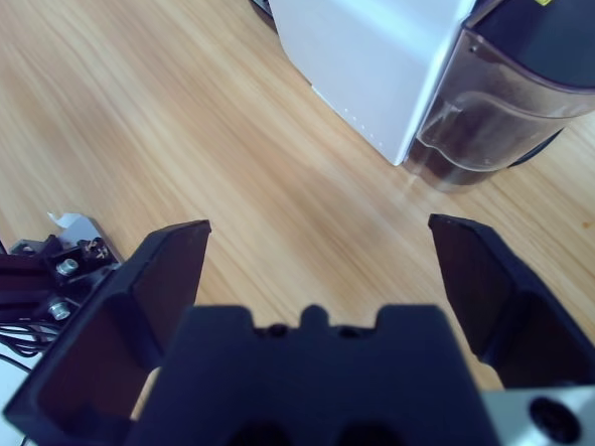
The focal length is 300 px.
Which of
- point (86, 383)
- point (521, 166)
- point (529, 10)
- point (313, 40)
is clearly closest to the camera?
point (86, 383)

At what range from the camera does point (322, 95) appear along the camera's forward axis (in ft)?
1.033

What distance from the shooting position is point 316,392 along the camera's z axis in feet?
0.147

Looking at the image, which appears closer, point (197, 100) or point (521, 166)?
point (521, 166)

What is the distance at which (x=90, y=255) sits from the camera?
292 mm

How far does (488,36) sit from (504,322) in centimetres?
11.9

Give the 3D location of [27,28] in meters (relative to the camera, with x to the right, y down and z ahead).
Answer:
(-0.365, -0.263, 0.413)

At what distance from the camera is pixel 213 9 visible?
0.363m

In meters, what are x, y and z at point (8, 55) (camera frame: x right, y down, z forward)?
(-0.389, -0.225, 0.411)

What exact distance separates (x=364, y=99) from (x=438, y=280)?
0.172 meters

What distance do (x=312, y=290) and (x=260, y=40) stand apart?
0.280 metres

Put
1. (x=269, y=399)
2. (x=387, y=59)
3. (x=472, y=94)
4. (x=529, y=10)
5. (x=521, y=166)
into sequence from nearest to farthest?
(x=269, y=399) < (x=529, y=10) < (x=472, y=94) < (x=387, y=59) < (x=521, y=166)

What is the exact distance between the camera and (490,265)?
8.5 centimetres

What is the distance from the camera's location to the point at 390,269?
0.276 metres

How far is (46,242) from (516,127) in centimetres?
42.0

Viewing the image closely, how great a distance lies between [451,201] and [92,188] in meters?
0.383

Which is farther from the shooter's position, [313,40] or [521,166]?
[521,166]

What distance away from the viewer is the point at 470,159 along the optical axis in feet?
0.666

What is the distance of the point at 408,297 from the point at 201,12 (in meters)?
0.393

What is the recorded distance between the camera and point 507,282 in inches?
3.02

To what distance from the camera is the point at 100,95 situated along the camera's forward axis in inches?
14.51

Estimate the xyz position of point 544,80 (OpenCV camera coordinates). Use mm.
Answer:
(102, -59, 118)

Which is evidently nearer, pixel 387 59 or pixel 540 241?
pixel 387 59
